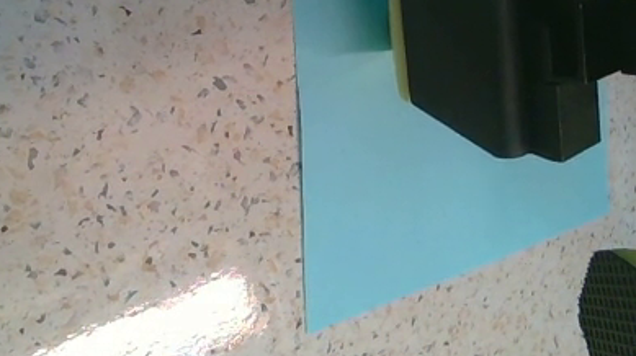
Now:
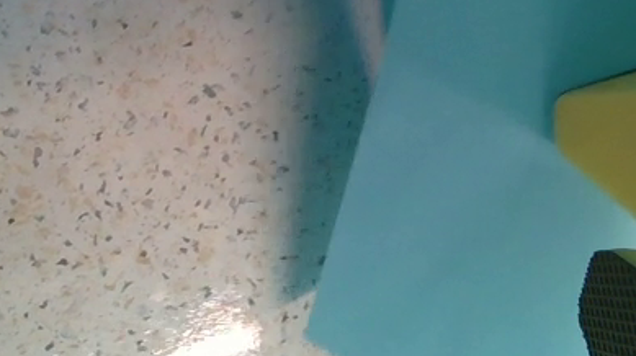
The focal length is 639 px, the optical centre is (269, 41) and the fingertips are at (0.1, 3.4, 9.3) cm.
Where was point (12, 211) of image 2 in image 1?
[5, 218]
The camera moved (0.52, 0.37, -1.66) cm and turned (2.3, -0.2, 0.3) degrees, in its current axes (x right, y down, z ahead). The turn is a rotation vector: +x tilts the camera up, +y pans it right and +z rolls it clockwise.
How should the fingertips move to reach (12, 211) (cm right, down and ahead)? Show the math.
Match in image 1: (5, 218)
Lens distortion: small
Without the rotation = (5, 218) rotated by (-2.3, 0.2, -0.3) degrees = (5, 247)
Disparity in y = 247 - 211 = 36 px
Pixels from centre = 247 - 41 = 206 px
Depth = (focal length × move down - pixels from centre × move ahead) / disparity = (639 × 0.37 - 206 × (-1.66)) / 36 = (236.43 - (-341.96)) / 36 = 578.39 / 36 = 16.1 cm
Right of the camera = (x - centre x) × depth / focal length = (12 - 269) × 16.1 / 639 = -6.5 cm
Down from the camera = (y - centre y) × depth / focal length = (211 - 41) × 16.1 / 639 = 4.3 cm
Offset = (right, down, depth) - fingertips = (-6.5, 4.3, 16.1) - (0.1, 3.4, 9.3) = (-6.6, 0.9, 6.8) cm
If I closed now, would that point be between the fingertips? no
